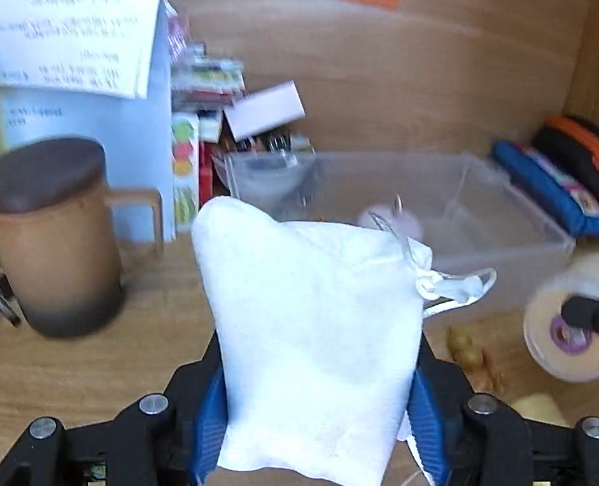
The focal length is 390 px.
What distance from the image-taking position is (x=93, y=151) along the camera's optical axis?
0.215 meters

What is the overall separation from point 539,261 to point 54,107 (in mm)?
400

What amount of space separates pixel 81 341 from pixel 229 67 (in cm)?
25.6

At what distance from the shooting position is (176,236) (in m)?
0.344

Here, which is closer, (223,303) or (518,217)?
(223,303)

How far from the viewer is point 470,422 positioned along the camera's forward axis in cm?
7.0

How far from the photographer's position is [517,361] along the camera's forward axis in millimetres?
259

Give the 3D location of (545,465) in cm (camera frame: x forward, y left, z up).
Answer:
(5.9, -5.0, -4.7)

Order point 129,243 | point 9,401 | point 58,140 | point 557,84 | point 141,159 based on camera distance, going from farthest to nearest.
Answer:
point 557,84 > point 129,243 > point 141,159 > point 58,140 > point 9,401

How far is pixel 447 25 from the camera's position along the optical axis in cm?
39.3

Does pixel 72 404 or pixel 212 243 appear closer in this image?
pixel 212 243

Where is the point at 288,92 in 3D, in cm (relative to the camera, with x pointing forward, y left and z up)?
(34.6, 1.2, 14.0)

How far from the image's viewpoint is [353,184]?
366 mm

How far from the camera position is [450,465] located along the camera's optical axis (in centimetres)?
6.3

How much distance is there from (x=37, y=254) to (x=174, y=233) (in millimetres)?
157

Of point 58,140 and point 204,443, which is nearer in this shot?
point 204,443

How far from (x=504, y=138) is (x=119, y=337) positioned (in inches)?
21.37

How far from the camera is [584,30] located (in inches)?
15.89

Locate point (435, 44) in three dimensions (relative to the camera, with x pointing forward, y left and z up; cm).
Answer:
(40.7, -16.2, 23.9)

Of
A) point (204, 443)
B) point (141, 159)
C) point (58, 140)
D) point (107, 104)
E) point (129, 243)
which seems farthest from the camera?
point (129, 243)

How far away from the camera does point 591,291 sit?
0.556 feet

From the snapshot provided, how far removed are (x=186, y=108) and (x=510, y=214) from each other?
304 mm
